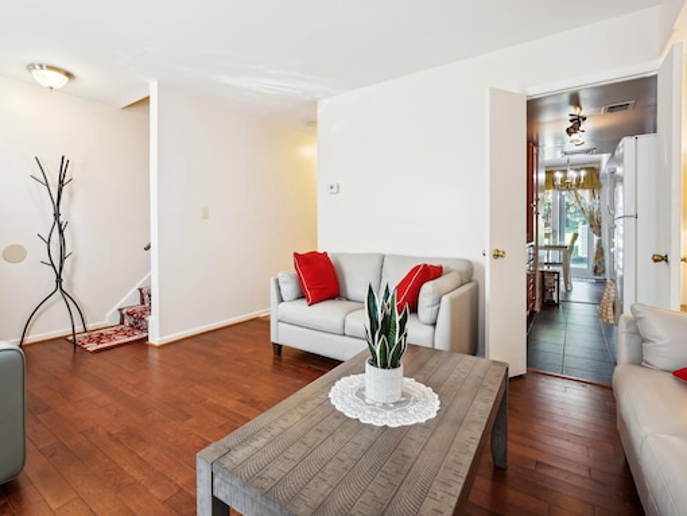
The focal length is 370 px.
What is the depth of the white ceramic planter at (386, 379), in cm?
129.7
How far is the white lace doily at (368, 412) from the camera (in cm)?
129.9
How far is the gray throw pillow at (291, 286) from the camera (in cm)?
311.7
